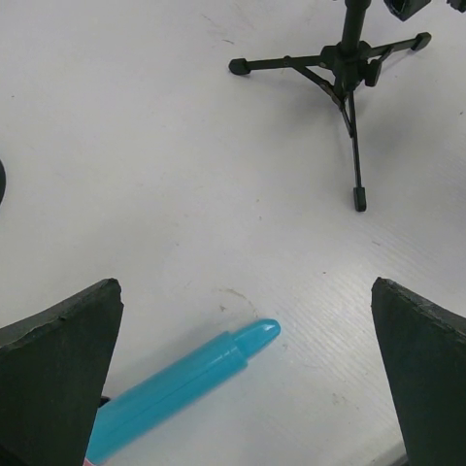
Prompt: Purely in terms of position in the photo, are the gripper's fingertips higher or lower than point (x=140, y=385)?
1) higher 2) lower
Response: 1) higher

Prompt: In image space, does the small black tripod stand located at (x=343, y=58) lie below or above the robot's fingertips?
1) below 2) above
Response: 2) above

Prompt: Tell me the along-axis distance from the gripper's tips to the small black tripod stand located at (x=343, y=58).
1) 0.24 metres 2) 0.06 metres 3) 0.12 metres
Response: 1) 0.24 metres

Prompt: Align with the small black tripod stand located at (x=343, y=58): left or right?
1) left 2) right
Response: 2) right

